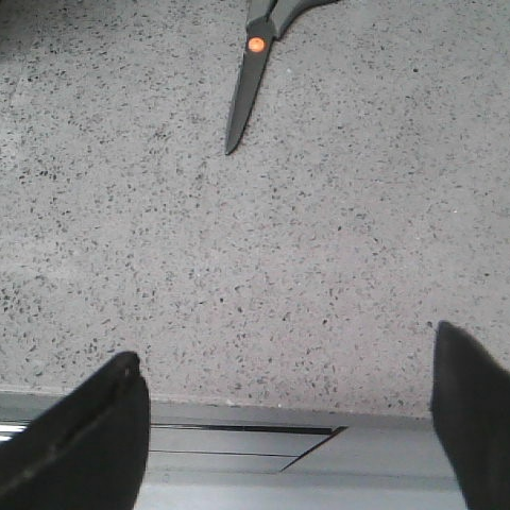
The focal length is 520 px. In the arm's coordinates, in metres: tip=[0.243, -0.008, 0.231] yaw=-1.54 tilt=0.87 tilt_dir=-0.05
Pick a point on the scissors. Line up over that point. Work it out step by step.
Scissors: at (269, 18)
Going straight down, the gripper lands at: (271, 458)
Error right in the picture ≈ -0.001 m
Error up in the picture ≈ 0.259 m
Picture right, in the arm's axes = (cos(yaw), sin(yaw)) = (cos(-1.54), sin(-1.54)) = (0.031, -1.000)
Picture up, in the arm's axes = (-sin(yaw), cos(yaw)) = (1.000, 0.031)
Move = error right × picture right + error up × picture up = -0.001 × (0.031, -1.000) + 0.259 × (1.000, 0.031) = (0.259, 0.009) m
Target = tip + move = (0.243, -0.008) + (0.259, 0.009) = (0.502, 0.001) m
Distance to move = √(0.259² + 0.009²) = 0.259 m
Lined up already (within 0.02 m)? 0.259 ≥ 0.02, so no
